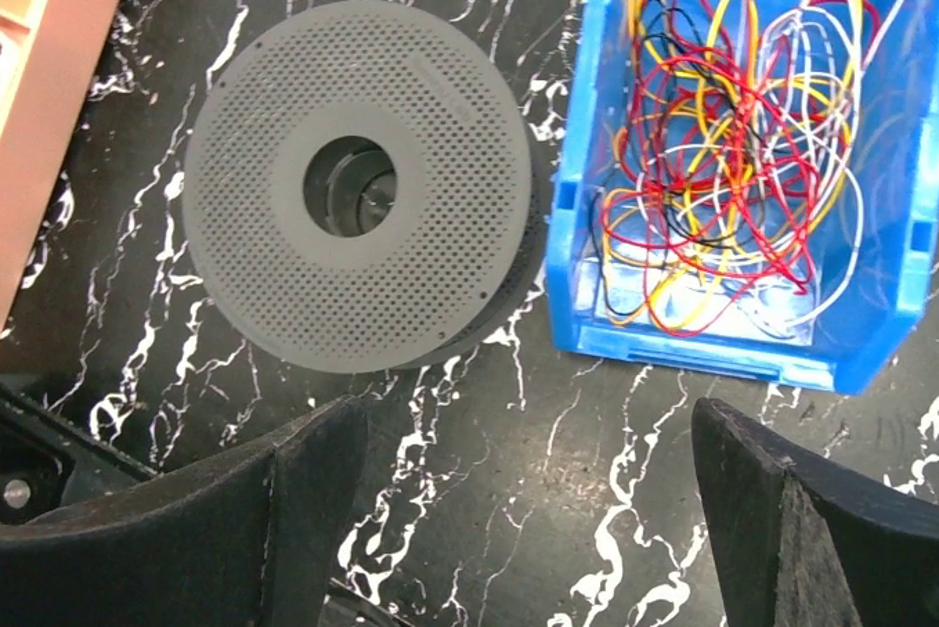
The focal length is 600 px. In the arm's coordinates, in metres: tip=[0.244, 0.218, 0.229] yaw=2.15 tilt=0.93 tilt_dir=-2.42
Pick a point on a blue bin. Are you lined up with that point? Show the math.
Blue bin: at (830, 359)
Going straight down, the gripper lands at: (605, 384)
Offset right in the picture ~ 0.115 m
Offset up in the picture ~ 0.013 m
Picture right, in the arm's axes = (cos(yaw), sin(yaw)) = (cos(2.15), sin(2.15)) = (-0.547, 0.837)
Picture up, in the arm's axes = (-sin(yaw), cos(yaw)) = (-0.837, -0.547)
Move = offset right * picture right + offset up * picture up = 0.115 * (-0.547, 0.837) + 0.013 * (-0.837, -0.547) = (-0.074, 0.089) m
Goal = tip + move = (0.244, 0.218) + (-0.074, 0.089) = (0.170, 0.307) m
Length of the move = sqrt((-0.074)**2 + 0.089**2) = 0.116 m
Lined up (within 0.02 m)? 0.116 >= 0.02, so no
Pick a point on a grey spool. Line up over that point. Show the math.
Grey spool: at (363, 83)
Going straight down, the gripper lands at: (605, 384)
Offset right in the picture ~ -0.120 m
Offset up in the picture ~ 0.161 m
Picture right, in the arm's axes = (cos(yaw), sin(yaw)) = (cos(2.15), sin(2.15)) = (-0.547, 0.837)
Picture up, in the arm's axes = (-sin(yaw), cos(yaw)) = (-0.837, -0.547)
Move = offset right * picture right + offset up * picture up = -0.120 * (-0.547, 0.837) + 0.161 * (-0.837, -0.547) = (-0.069, -0.189) m
Goal = tip + move = (0.244, 0.218) + (-0.069, -0.189) = (0.175, 0.029) m
Length of the move = sqrt((-0.069)**2 + (-0.189)**2) = 0.201 m
Lined up to begin with (within 0.02 m)? 0.201 >= 0.02, so no
